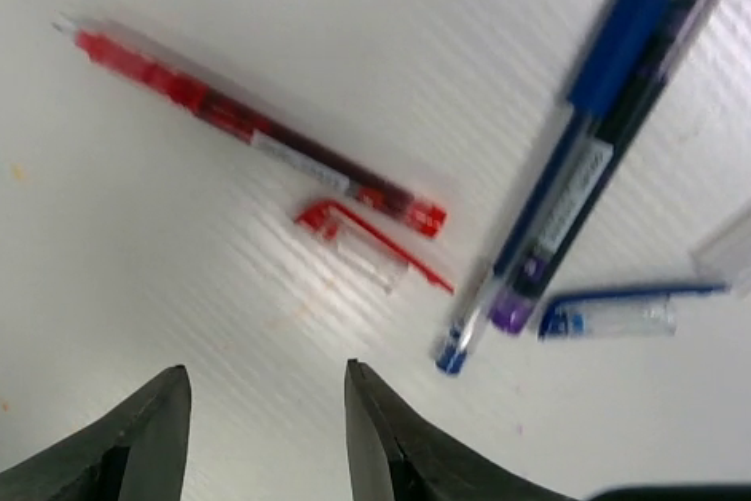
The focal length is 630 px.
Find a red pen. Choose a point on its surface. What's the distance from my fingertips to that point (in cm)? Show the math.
Where the fingertips would meet: pixel (266, 377), depth ≈ 14.9 cm
Red pen: pixel (346, 177), depth ≈ 18.0 cm
Forward = object depth − fingertip depth = 18.0 − 14.9 = 3.1 cm
Right of the fingertips ≈ 2.2 cm
Down from the fingertips ≈ -5.3 cm
Distance = √(forward² + right² + down²) = √(3.1² + 2.2² + (-5.3)²) = 6.5 cm
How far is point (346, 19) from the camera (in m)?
0.164
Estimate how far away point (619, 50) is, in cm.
14.7
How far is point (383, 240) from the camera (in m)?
0.188
